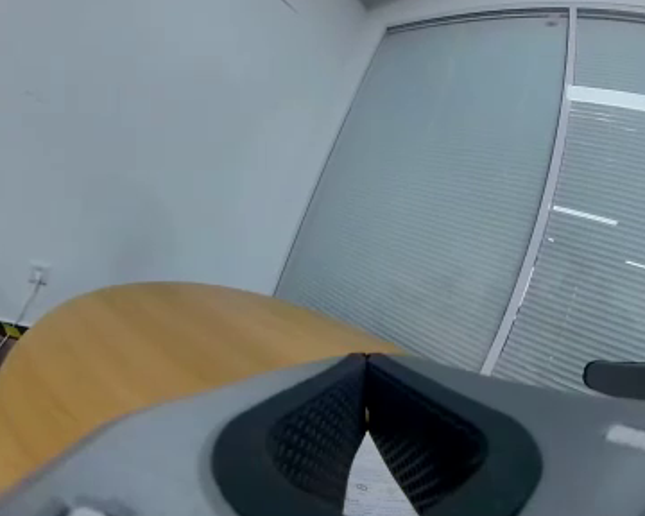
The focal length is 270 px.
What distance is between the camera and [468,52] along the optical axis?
38.46 inches

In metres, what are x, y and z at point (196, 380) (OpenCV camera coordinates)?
(-0.203, 0.197, 0.410)

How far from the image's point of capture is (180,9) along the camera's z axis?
0.921 m

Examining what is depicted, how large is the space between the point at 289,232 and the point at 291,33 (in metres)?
1.215

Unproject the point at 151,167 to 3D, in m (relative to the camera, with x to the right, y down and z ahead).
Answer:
(-0.812, -0.400, 1.143)

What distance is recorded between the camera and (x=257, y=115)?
1.361 metres

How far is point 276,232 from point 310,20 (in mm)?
1362

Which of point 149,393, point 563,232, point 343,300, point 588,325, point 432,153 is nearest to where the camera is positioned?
point 149,393

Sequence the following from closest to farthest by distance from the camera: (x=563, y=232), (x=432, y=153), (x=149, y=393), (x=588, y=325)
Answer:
(x=149, y=393), (x=588, y=325), (x=563, y=232), (x=432, y=153)

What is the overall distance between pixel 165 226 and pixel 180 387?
109.9 centimetres

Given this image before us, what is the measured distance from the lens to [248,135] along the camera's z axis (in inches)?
53.78

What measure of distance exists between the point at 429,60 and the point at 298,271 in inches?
52.66

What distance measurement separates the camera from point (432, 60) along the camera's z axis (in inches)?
43.76

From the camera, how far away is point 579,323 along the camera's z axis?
0.594 meters

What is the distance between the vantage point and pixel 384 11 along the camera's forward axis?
4.666 ft

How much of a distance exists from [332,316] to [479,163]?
905 millimetres

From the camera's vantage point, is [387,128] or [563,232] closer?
[563,232]

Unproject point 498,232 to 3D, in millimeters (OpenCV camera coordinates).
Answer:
(607, -80, 811)

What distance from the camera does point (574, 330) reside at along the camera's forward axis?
60.2 centimetres

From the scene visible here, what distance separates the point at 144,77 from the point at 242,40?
549 millimetres

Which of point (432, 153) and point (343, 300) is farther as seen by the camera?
point (343, 300)

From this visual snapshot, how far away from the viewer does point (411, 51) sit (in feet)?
3.997

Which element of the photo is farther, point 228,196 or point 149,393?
point 228,196
